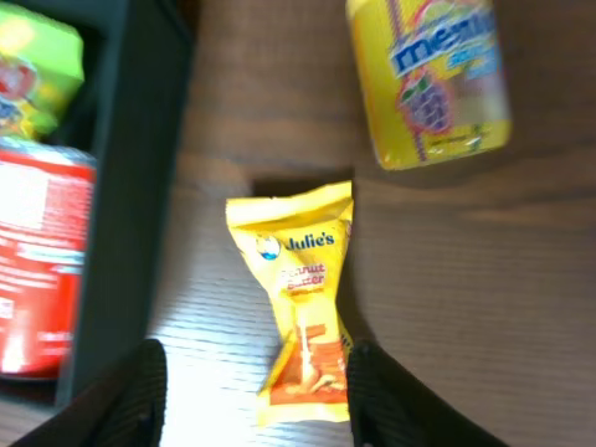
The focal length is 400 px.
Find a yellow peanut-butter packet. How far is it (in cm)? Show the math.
Position in the image: (302, 298)
Edge pixels: (288, 197), (304, 420)
Size in the image = √((304 - 288)² + (420 - 197)²) = 224 px
Real size ≈ 11.5 cm
Distance from the camera = focal length × real size / size in the image = 400 × 11.5 / 224 = 20.5 cm
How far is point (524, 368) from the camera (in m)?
0.21
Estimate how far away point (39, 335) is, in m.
0.17
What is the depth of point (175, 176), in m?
0.23
